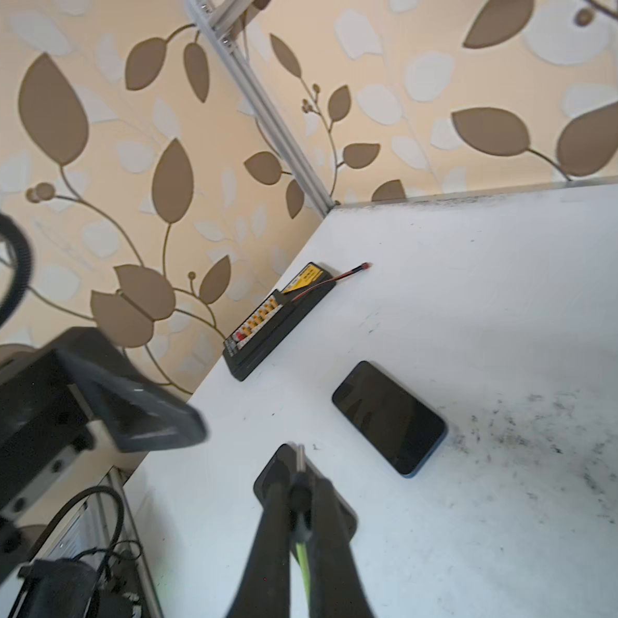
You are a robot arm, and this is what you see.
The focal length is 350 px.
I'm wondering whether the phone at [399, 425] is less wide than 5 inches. yes
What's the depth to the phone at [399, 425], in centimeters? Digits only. 40
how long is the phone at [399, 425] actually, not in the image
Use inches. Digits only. 6
